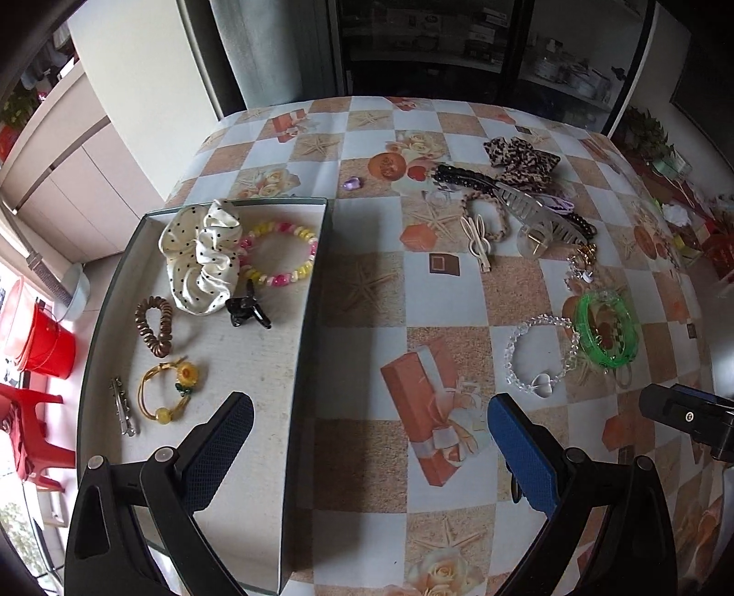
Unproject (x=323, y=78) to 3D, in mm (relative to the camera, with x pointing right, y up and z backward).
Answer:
(-104, 522, -462)

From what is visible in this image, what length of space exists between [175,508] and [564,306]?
0.909ft

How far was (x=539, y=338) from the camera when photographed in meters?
0.197

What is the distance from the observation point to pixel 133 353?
19.2cm

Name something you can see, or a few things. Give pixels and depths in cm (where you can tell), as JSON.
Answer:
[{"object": "leopard scrunchie", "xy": [520, 158], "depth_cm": 24.1}, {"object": "red bucket", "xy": [45, 349]}, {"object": "brown coil tie", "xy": [153, 326]}, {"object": "small purple gem", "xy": [352, 184], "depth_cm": 26.3}, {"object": "polka-dot scrunchie", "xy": [201, 257], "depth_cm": 18.9}, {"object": "silver clip", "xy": [121, 406]}]

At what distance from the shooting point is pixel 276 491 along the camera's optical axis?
6.23 inches

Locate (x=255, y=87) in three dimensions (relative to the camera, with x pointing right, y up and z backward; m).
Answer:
(-0.192, 0.376, -0.331)

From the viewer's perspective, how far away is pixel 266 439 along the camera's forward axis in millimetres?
172

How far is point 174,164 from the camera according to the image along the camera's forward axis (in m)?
0.456

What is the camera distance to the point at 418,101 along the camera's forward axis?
35.0cm

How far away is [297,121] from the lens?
33.0cm

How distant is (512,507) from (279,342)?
21.2 cm

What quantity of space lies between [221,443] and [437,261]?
20.2 cm

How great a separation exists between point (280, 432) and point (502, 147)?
34.2 centimetres

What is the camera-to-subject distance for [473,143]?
0.298 metres

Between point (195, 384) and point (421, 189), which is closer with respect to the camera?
point (195, 384)

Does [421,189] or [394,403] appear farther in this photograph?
[421,189]

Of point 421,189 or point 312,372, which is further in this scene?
point 421,189
